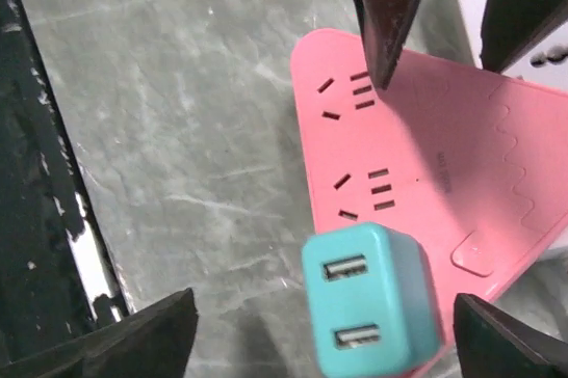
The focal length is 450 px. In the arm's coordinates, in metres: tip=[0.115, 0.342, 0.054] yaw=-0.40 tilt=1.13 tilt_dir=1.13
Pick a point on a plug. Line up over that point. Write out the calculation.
Plug: pixel (364, 267)
Going straight down, the gripper lands at: (326, 303)
Gap right in the picture ≈ 0.008 m
Gap up in the picture ≈ 0.004 m
Picture right, in the arm's axes = (cos(yaw), sin(yaw)) = (cos(-0.40), sin(-0.40)) = (0.921, -0.389)
Picture up, in the arm's axes = (-sin(yaw), cos(yaw)) = (0.389, 0.921)
Move = gap right * picture right + gap up * picture up = 0.008 * (0.921, -0.389) + 0.004 * (0.389, 0.921) = (0.009, 0.001) m
Goal = tip + move = (0.115, 0.342) + (0.009, 0.001) = (0.124, 0.343) m
Length of the move = sqrt(0.009^2 + 0.001^2) = 0.009 m
Already lined up (within 0.02 m)? 0.009 < 0.02, so yes
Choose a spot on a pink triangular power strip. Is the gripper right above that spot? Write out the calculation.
Pink triangular power strip: pixel (469, 156)
Going straight down, the gripper lands at: (326, 303)
Gap right in the picture ≈ 0.050 m
Gap up in the picture ≈ 0.053 m
Picture right, in the arm's axes = (cos(yaw), sin(yaw)) = (cos(-0.40), sin(-0.40)) = (0.921, -0.389)
Picture up, in the arm's axes = (-sin(yaw), cos(yaw)) = (0.389, 0.921)
Move = gap right * picture right + gap up * picture up = 0.050 * (0.921, -0.389) + 0.053 * (0.389, 0.921) = (0.067, 0.029) m
Goal = tip + move = (0.115, 0.342) + (0.067, 0.029) = (0.182, 0.371) m
Length of the move = sqrt(0.067^2 + 0.029^2) = 0.073 m
Lined up (within 0.02 m)? 0.073 >= 0.02, so no
